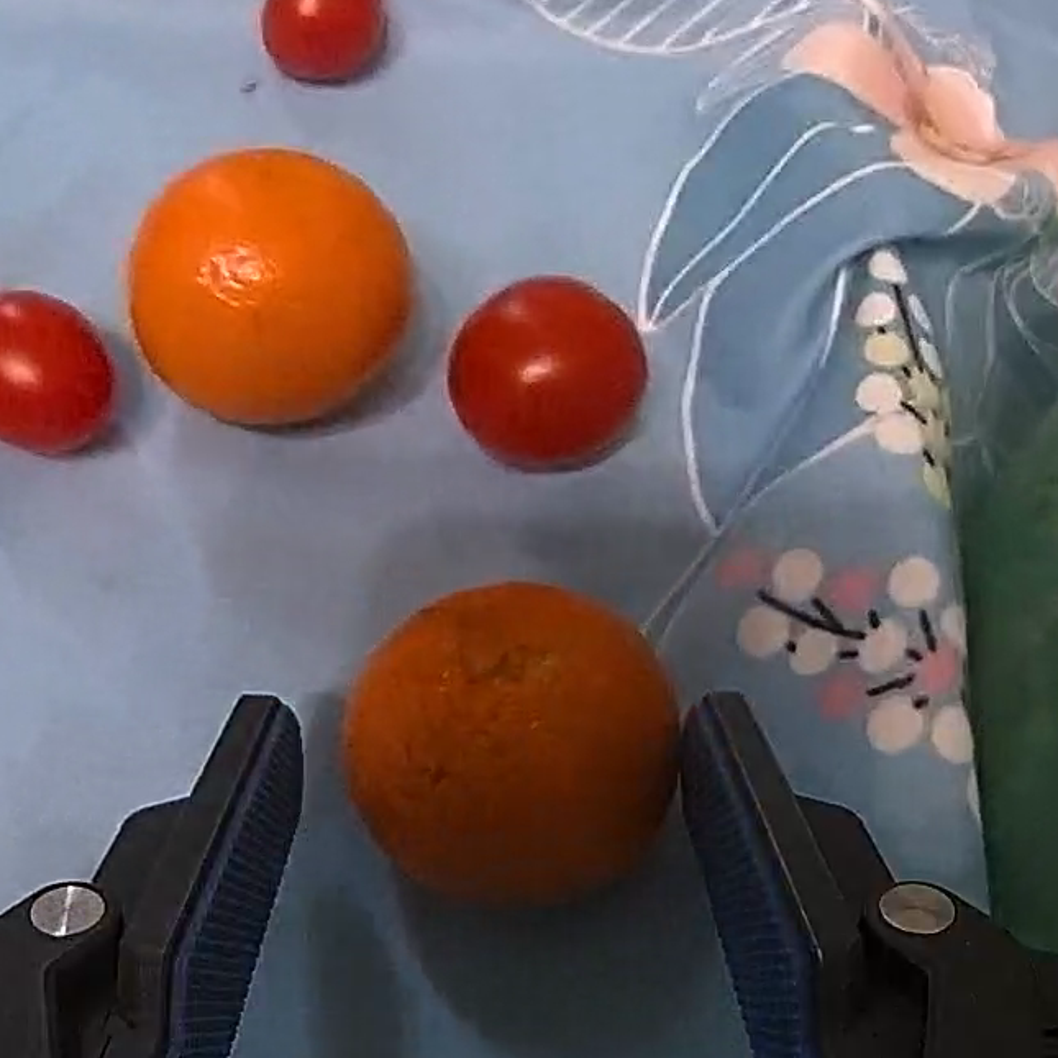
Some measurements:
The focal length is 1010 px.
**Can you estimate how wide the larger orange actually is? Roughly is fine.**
Approximately 0.04 meters.

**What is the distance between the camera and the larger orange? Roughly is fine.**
Approximately 0.14 meters.

